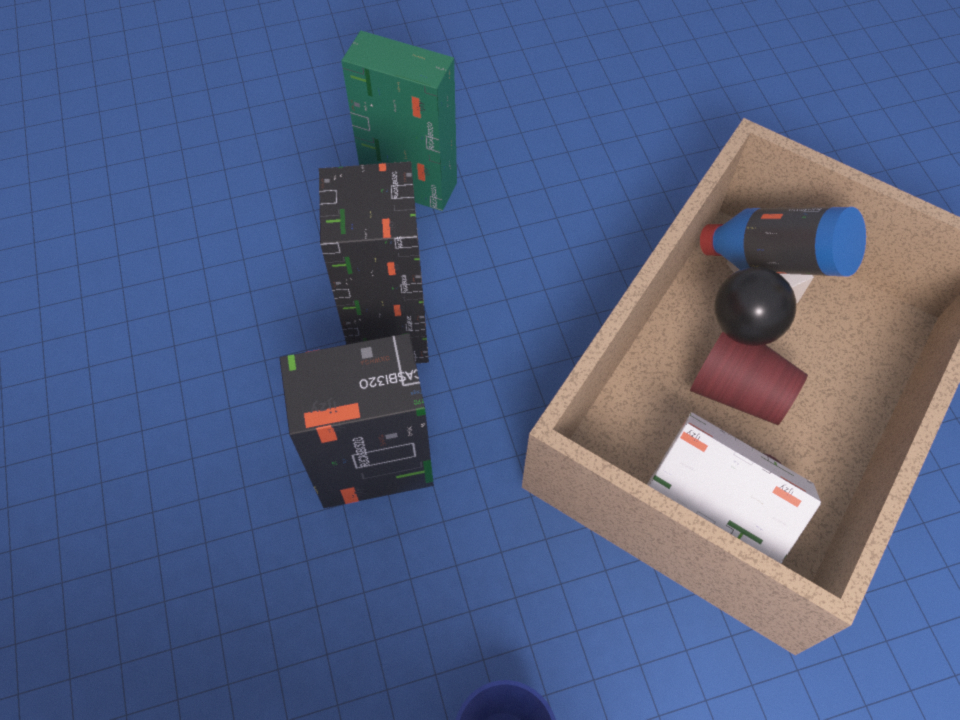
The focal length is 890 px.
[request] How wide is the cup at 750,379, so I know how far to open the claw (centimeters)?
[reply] 8.2
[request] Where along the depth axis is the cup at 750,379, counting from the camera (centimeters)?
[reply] 76.2
